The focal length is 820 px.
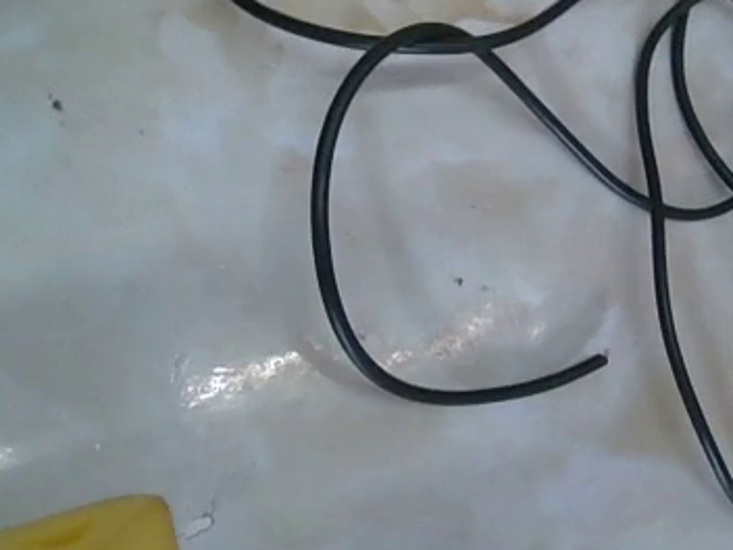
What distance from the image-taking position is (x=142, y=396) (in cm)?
15.9

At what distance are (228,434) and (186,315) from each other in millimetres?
24

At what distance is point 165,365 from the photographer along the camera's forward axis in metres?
0.16

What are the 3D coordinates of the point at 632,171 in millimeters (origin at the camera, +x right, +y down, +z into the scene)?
(67, -26, 199)

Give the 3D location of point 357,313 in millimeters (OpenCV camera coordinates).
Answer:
(-2, 8, 173)

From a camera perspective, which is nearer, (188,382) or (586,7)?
(188,382)

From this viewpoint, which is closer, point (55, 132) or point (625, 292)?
point (55, 132)

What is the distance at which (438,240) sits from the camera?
0.18 m

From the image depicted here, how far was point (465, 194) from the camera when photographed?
0.606 ft

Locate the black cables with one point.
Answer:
(323, 194)

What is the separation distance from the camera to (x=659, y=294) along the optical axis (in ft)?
0.63

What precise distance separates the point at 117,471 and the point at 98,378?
0.057 feet

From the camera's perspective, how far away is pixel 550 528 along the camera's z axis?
7.03 inches

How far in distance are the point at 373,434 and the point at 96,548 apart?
0.307 ft

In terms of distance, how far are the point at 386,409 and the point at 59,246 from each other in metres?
0.07

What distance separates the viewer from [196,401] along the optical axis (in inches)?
6.38

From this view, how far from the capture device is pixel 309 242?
0.17 metres

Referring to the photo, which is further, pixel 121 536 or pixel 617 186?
pixel 617 186
